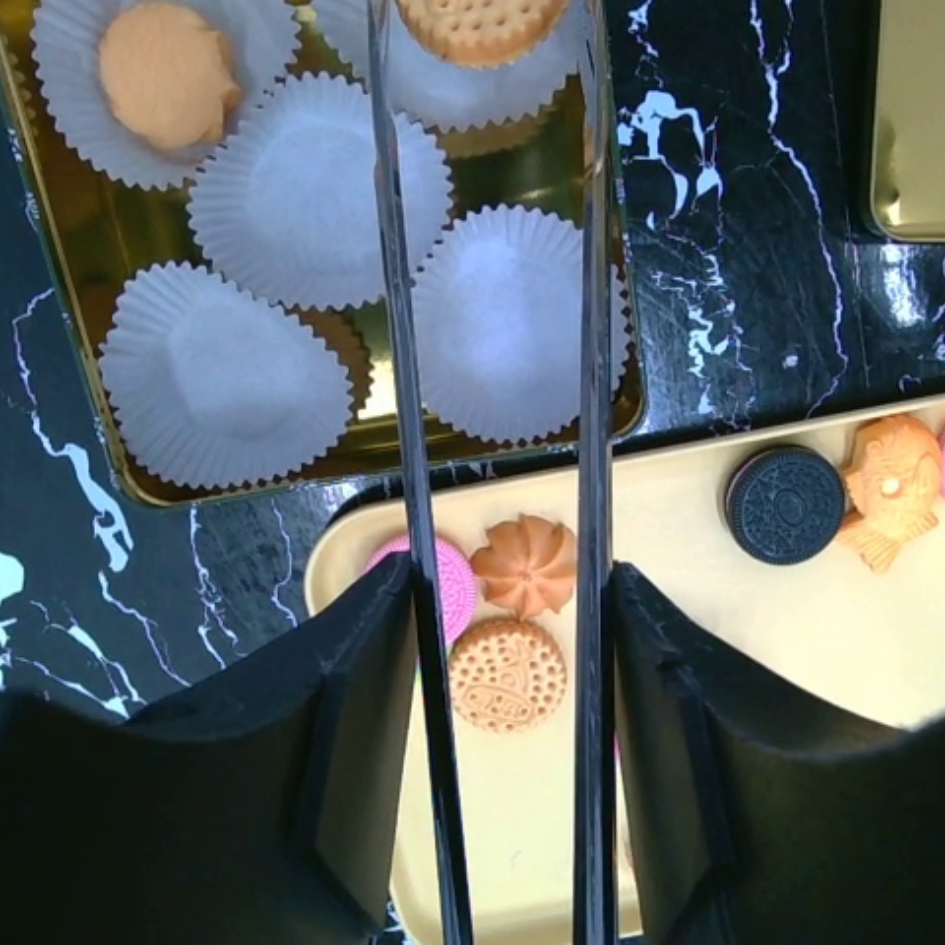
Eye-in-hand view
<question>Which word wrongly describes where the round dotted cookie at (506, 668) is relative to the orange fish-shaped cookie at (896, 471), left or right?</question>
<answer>right</answer>
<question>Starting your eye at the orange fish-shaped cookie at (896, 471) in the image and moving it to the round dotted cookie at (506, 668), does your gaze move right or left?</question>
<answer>left</answer>
